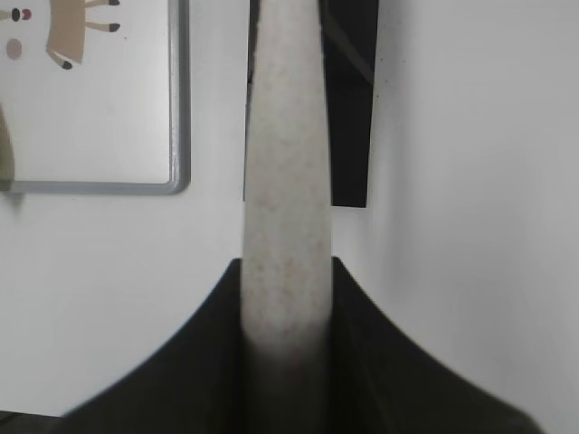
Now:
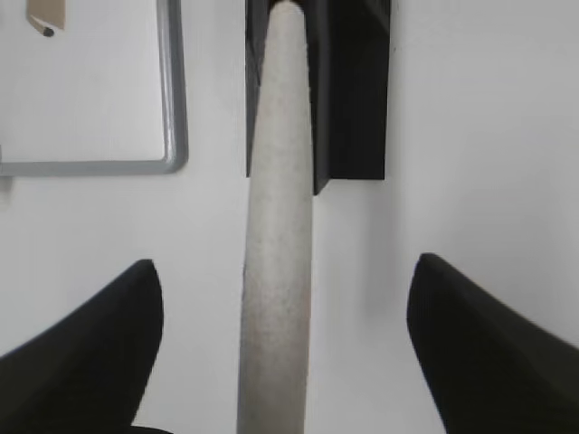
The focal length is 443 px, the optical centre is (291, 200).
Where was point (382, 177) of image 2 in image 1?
[364, 205]
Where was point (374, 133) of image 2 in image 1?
[357, 168]
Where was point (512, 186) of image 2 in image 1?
[474, 218]
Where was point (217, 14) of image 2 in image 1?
[222, 57]
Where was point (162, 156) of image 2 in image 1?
[166, 181]
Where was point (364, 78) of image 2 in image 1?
[350, 120]
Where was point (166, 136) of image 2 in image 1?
[172, 163]
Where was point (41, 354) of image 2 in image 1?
on the gripper
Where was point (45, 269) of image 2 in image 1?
[51, 280]
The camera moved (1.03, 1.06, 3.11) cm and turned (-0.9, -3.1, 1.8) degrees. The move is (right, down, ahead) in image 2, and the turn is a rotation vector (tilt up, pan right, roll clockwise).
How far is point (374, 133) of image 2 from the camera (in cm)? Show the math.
Match in image 1: (357, 168)
Lens distortion: small
Without the rotation = (357, 168) rotated by (0.9, 3.1, -1.8) degrees = (381, 158)
Shift in y = 158 - 133 = 25 px
Pixels from centre = 158 - 200 = -42 px
Depth = (focal length × move down - pixels from centre × move ahead) / shift = (443 × 1.06 - (-42) × 3.11) / 25 = (469.58 - (-130.62)) / 25 = 600.2 / 25 = 24.0 cm
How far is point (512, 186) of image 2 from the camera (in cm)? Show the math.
Match in image 1: (474, 218)
Lens distortion: small
Without the rotation = (474, 218) rotated by (0.9, 3.1, -1.8) degrees = (503, 205)
Shift in y = 205 - 186 = 19 px
Pixels from centre = 205 - 200 = 5 px
Depth = (focal length × move down - pixels from centre × move ahead) / shift = (443 × 1.06 - 5 × 3.11) / 19 = (469.58 - 15.55) / 19 = 454.03 / 19 = 23.9 cm
